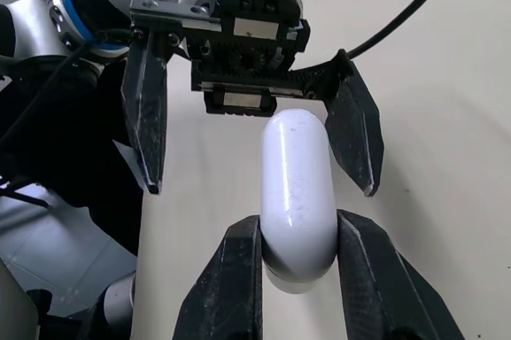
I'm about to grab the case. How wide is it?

0.8 inches.

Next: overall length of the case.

2.1 inches.

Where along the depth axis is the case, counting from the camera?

3.5 inches.

